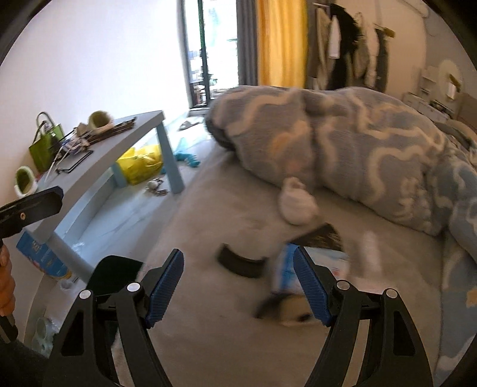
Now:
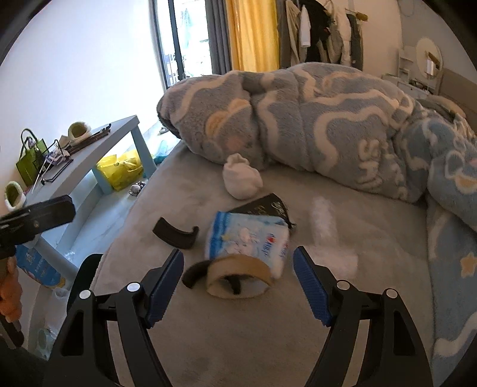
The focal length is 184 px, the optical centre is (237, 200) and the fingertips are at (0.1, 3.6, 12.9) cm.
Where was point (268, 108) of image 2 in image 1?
[329, 136]
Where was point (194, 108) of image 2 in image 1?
[258, 124]
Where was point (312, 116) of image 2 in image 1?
[366, 149]
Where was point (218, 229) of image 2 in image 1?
[288, 261]
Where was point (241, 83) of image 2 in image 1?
[301, 102]
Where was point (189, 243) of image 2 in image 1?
[254, 273]
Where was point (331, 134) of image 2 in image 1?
[381, 170]
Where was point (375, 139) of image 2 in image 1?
[414, 177]
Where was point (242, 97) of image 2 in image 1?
[303, 118]
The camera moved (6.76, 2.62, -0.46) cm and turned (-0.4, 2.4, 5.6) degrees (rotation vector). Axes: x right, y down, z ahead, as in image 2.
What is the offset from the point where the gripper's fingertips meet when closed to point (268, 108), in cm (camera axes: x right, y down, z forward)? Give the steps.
Same point in image 1: (329, 136)
Lens distortion: too large to triangulate
Estimated depth: about 24.2 cm
Right of the camera: about 4.5 cm
Down from the camera: about -13.5 cm
Offset = (right, down, depth) - fingertips = (4.5, -13.5, 24.2) - (0.1, 3.6, 12.9) = (4.4, -17.1, 11.3) cm
Between the fingers? no
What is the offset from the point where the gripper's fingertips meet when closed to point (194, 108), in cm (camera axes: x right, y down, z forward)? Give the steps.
Same point in image 1: (258, 124)
Lens distortion: too large to triangulate
Estimated depth: about 22.8 cm
Right of the camera: about -6.0 cm
Down from the camera: about -12.9 cm
Offset = (right, down, depth) - fingertips = (-6.0, -12.9, 22.8) - (0.1, 3.6, 12.9) = (-6.1, -16.5, 9.9) cm
Between the fingers? no
